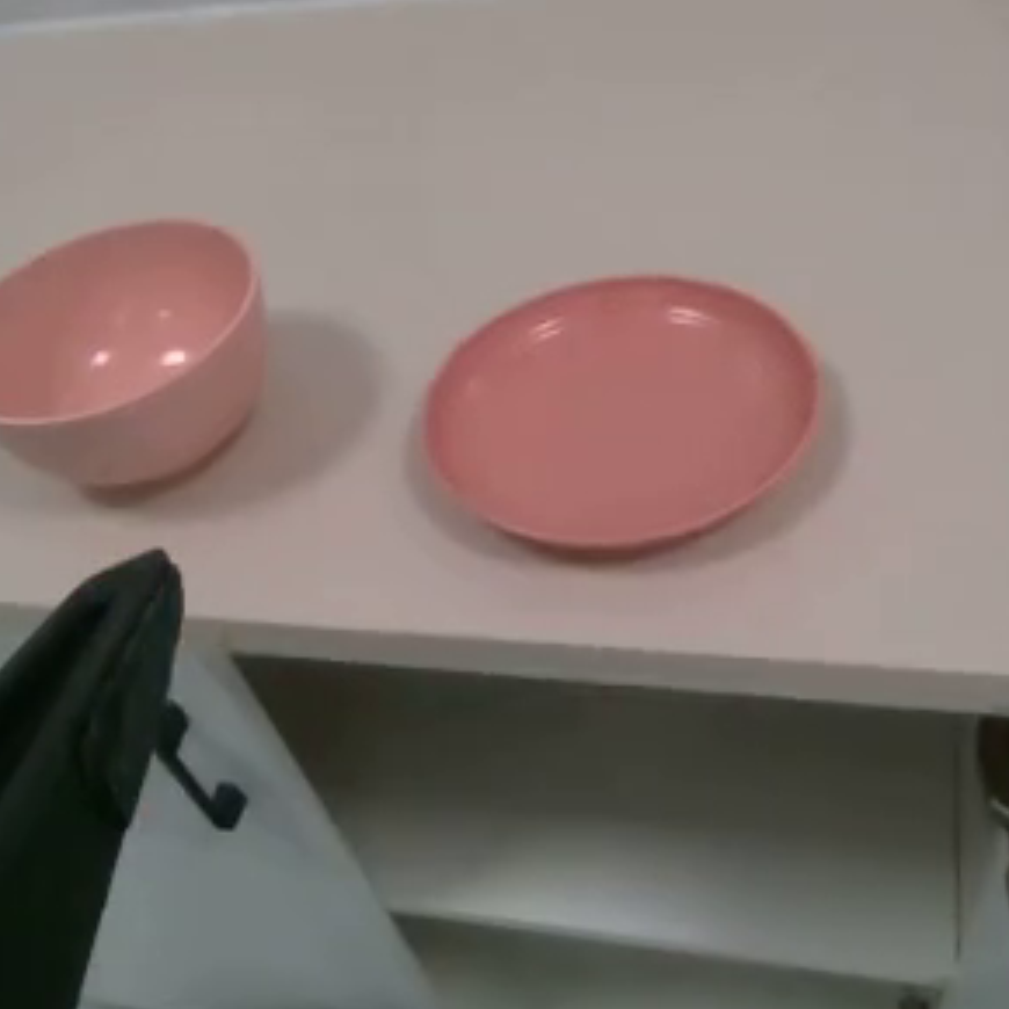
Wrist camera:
Width of the plate at (621,412) please. (in inches)
About 6.6 inches.

Along the viewing direction, how far away is the plate at (621,412)? (in inches)
About 19.7 inches.

distance from camera to the bowl at (109,342)? (in inches)
About 21.8 inches.

